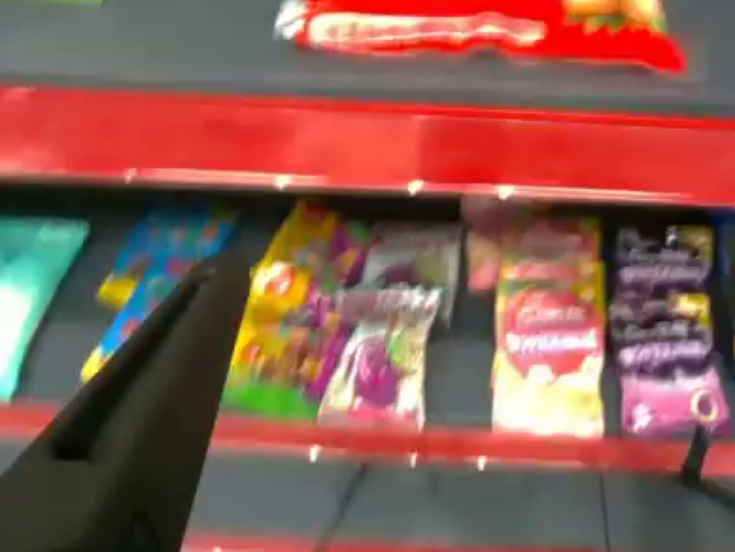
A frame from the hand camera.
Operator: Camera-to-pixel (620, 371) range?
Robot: 61.0 cm
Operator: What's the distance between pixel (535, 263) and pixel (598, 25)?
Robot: 41.7 cm
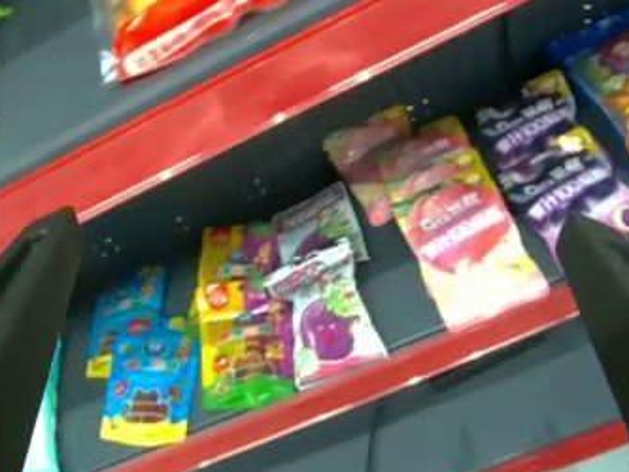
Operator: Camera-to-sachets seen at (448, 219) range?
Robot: 69.2 cm
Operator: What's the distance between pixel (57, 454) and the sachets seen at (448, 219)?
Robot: 53.5 cm
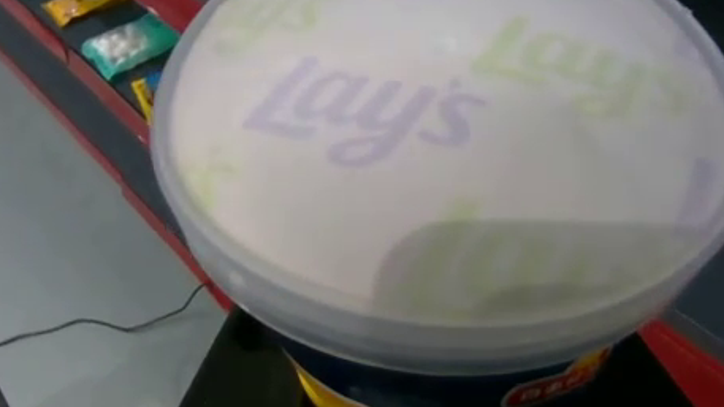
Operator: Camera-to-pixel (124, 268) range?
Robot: 133.8 cm
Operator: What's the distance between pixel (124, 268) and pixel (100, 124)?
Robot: 39.1 cm
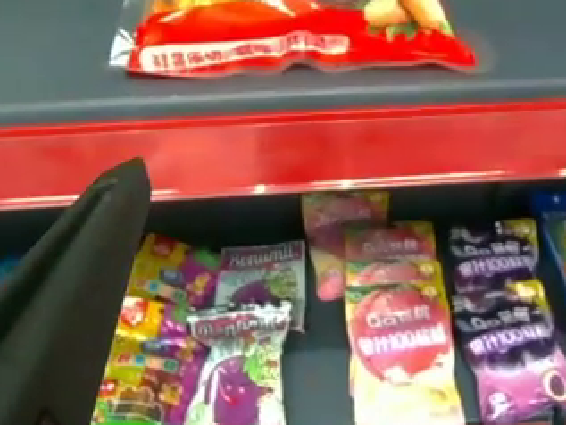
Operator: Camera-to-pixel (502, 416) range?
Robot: 57.4 cm
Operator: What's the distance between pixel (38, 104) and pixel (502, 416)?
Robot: 50.6 cm
